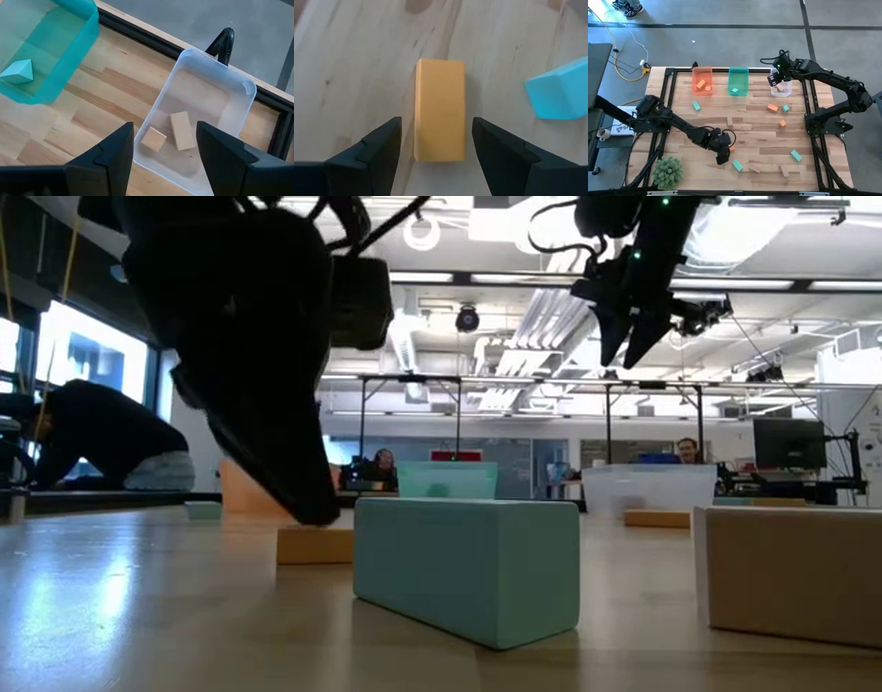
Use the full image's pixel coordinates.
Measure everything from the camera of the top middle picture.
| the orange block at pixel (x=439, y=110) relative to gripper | left by 0.0 inches; up by 0.3 inches; forward by 0.1 inches |
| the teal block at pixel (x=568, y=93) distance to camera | 4.4 inches |
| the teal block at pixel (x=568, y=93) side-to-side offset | right by 3.0 inches |
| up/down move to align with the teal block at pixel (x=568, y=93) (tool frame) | up by 0.7 inches |
